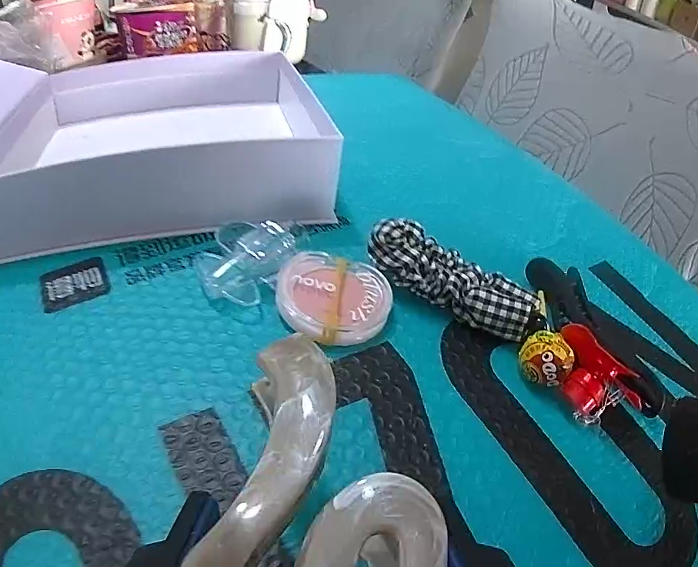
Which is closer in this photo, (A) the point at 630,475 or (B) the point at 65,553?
(B) the point at 65,553

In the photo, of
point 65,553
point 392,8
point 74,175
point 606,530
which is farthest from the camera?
point 392,8

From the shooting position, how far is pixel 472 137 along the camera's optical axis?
0.429 m

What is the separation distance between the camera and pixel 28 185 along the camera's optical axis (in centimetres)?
20.9

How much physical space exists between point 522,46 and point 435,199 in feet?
1.174

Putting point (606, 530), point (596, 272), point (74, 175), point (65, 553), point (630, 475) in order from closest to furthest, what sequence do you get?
point (65, 553) → point (606, 530) → point (630, 475) → point (74, 175) → point (596, 272)

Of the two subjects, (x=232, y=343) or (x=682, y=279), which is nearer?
(x=232, y=343)

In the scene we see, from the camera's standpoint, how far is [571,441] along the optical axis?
0.619 ft

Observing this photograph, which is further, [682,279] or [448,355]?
[682,279]

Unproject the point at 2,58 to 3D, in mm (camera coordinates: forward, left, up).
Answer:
(338, 328, 248)

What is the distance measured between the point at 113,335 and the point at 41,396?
0.147 ft

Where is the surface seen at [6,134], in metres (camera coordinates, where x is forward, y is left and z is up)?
(0.256, 0.231, 0.119)

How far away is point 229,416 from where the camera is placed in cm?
17.4

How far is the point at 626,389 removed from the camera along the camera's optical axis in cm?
19.5

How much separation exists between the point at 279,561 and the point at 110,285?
164 millimetres

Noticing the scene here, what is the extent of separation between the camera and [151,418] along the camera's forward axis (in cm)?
16.8

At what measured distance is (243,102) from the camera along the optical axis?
0.428 meters

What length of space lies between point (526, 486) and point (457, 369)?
63mm

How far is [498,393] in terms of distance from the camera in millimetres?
204

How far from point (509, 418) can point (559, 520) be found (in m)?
0.051

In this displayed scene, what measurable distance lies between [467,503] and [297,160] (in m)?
0.192

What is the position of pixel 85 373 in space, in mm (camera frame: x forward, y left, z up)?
(179, 114, -35)

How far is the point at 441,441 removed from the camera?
18.0 centimetres
